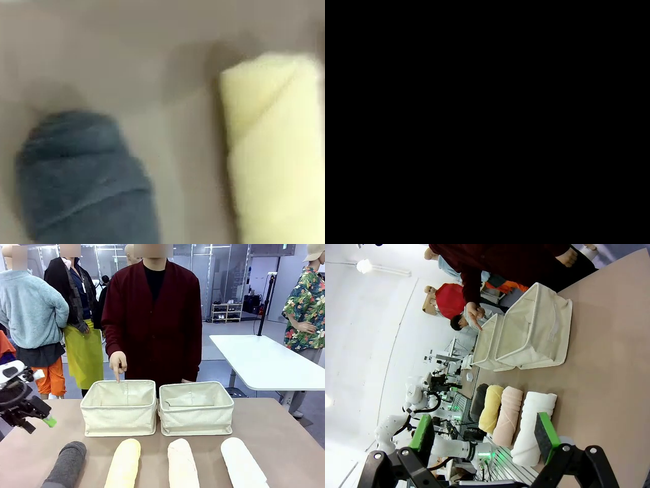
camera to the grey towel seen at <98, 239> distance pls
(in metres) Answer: 0.237
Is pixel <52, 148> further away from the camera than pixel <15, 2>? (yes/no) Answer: no
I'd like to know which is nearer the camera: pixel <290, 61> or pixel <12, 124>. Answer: pixel <12, 124>
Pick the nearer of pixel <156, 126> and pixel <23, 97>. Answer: pixel <23, 97>
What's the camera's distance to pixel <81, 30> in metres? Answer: 0.306
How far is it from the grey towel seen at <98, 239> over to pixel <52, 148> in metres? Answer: 0.057
